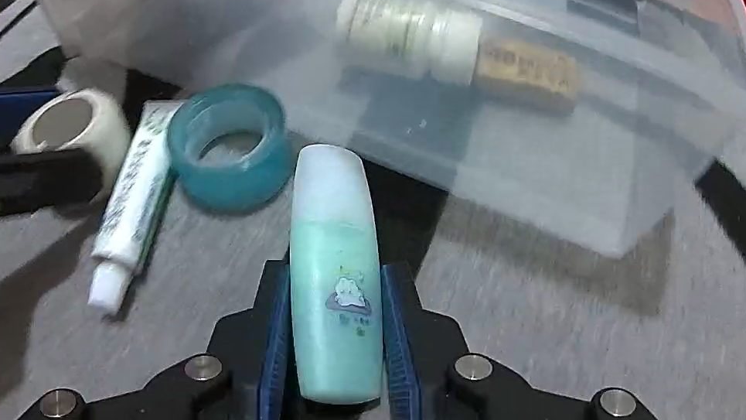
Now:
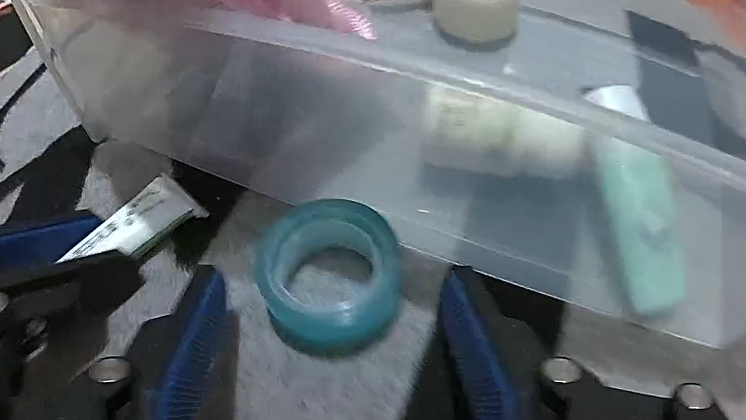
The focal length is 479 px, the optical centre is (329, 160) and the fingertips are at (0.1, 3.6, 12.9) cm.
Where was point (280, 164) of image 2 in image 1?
[216, 67]
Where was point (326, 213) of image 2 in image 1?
[231, 95]
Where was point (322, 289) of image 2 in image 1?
[223, 160]
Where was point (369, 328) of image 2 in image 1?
[254, 189]
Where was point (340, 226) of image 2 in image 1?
[244, 108]
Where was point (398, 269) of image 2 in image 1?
[284, 142]
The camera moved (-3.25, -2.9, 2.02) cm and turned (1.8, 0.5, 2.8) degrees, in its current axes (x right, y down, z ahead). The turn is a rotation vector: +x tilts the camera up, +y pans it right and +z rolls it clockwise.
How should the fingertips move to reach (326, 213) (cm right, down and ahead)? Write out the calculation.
In image 1: (231, 95)
Lens distortion: small
Corrected for the turn = (231, 95) rotated by (-1.8, -0.5, -2.8) degrees = (224, 115)
Parallax in x = 224 - 326 = -102 px
Pixels from centre = 224 - 329 = -105 px
Depth = (focal length * move right - pixels from centre * move ahead) / parallax = (479 * (-3.25) - (-105) * 2.02) / (-102) = (-1556.75 - (-212.1)) / (-102) = -1344.65 / (-102) = 13.2 cm
Right of the camera = (x - centre x) * depth / focal length = (326 - 329) * 13.2 / 479 = -0.1 cm
Down from the camera = (y - centre y) * depth / focal length = (213 - 160) * 13.2 / 479 = 1.5 cm
From the fingertips = (right, down, depth) - fingertips = (-0.1, 1.5, 13.2) - (0.1, 3.6, 12.9) = (-0.2, -2.1, 0.3) cm
If I closed now, would that point be between the fingertips? no
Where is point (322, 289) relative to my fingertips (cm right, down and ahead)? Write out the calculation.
In image 1: (223, 160)
Lens distortion: small
Corrected for the turn = (223, 160) rotated by (-1.8, -0.5, -2.8) degrees = (219, 180)
Parallax in y = 180 - 289 = -109 px
Pixels from centre = 180 - 160 = 20 px
Depth = (focal length * move down - pixels from centre * move ahead) / parallax = (479 * (-2.9) - 20 * 2.02) / (-109) = (-1389.1 - 40.4) / (-109) = -1429.5 / (-109) = 13.1 cm
Right of the camera = (x - centre x) * depth / focal length = (322 - 329) * 13.1 / 479 = -0.2 cm
Down from the camera = (y - centre y) * depth / focal length = (289 - 160) * 13.1 / 479 = 3.5 cm
From the fingertips = (right, down, depth) - fingertips = (-0.2, 3.5, 13.1) - (0.1, 3.6, 12.9) = (-0.3, -0.1, 0.2) cm
If I closed now, would that point be between the fingertips? yes
